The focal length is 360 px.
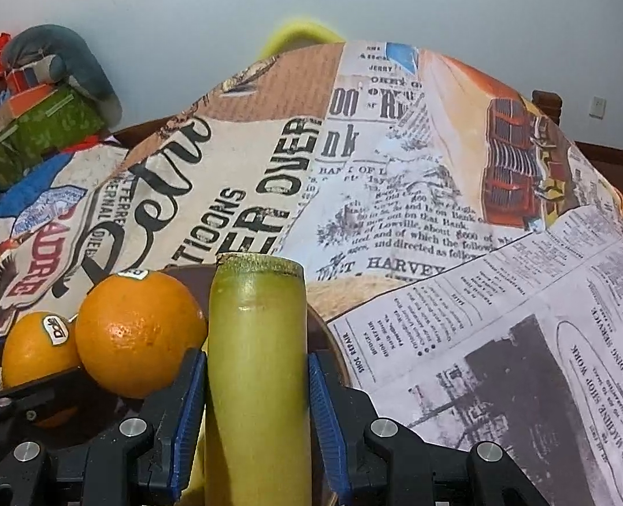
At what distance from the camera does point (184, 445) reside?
7.3 cm

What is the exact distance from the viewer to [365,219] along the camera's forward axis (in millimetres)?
262

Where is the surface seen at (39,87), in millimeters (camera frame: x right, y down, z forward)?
(-1116, -745, 1075)

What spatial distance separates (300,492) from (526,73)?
1515 millimetres

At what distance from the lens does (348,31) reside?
43.94 inches

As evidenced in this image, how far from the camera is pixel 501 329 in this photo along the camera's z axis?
16.8 centimetres

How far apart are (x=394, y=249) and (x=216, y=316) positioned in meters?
0.135

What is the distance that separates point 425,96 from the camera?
0.392m

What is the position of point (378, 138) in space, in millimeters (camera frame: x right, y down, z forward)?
(70, -116, 348)

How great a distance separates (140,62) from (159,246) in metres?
1.413

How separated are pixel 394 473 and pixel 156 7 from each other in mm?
1559

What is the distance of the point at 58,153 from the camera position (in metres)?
0.876

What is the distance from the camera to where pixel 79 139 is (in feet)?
4.242

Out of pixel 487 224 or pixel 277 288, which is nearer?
pixel 277 288

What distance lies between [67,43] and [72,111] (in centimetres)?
32.8

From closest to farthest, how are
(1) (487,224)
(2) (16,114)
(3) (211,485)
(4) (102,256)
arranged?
1. (3) (211,485)
2. (1) (487,224)
3. (4) (102,256)
4. (2) (16,114)

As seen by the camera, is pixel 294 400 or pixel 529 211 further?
pixel 529 211

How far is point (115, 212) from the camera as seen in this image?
0.312 metres

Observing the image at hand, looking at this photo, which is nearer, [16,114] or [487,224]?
[487,224]

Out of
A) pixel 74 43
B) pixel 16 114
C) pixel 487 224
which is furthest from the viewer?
pixel 74 43

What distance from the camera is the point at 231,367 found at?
4.14 inches

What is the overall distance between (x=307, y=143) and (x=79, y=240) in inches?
9.50

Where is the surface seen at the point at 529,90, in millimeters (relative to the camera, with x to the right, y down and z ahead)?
(889, -642, 1123)
